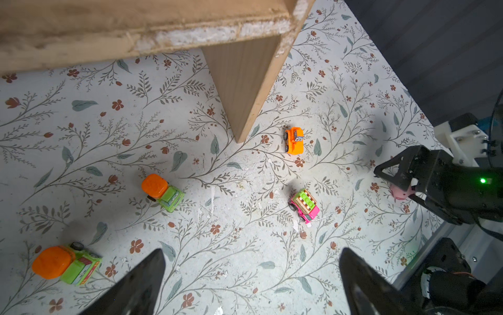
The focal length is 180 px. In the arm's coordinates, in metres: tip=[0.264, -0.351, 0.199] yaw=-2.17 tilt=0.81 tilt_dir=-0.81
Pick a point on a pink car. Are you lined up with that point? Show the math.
Pink car: pixel (302, 202)
Going straight down, the gripper lands at: (223, 234)
Gap right in the picture ≈ 0.117 m
Gap up in the picture ≈ 0.043 m
Picture right, in the arm's axes = (cos(yaw), sin(yaw)) = (cos(-2.17), sin(-2.17)) = (-0.564, -0.826)
Picture up, in the arm's axes = (-sin(yaw), cos(yaw)) = (0.826, -0.564)
Move = gap right × picture right + gap up × picture up = 0.117 × (-0.564, -0.826) + 0.043 × (0.826, -0.564) = (-0.030, -0.121) m
Target = tip + move = (0.264, -0.351) + (-0.030, -0.121) = (0.234, -0.472) m
Distance to move = √((-0.030)² + (-0.121)²) = 0.125 m
Lined up (within 0.02 m)? 0.125 ≥ 0.02, so no
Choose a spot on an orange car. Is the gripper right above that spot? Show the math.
Orange car: pixel (294, 135)
Going straight down, the gripper lands at: (223, 234)
Gap right in the picture ≈ 0.113 m
Gap up in the picture ≈ 0.150 m
Picture right, in the arm's axes = (cos(yaw), sin(yaw)) = (cos(-2.17), sin(-2.17)) = (-0.564, -0.826)
Picture up, in the arm's axes = (-sin(yaw), cos(yaw)) = (0.826, -0.564)
Move = gap right × picture right + gap up × picture up = 0.113 × (-0.564, -0.826) + 0.150 × (0.826, -0.564) = (0.060, -0.178) m
Target = tip + move = (0.264, -0.351) + (0.060, -0.178) = (0.324, -0.529) m
Distance to move = √(0.060² + (-0.178)²) = 0.188 m
Lined up (within 0.02 m)? 0.188 ≥ 0.02, so no
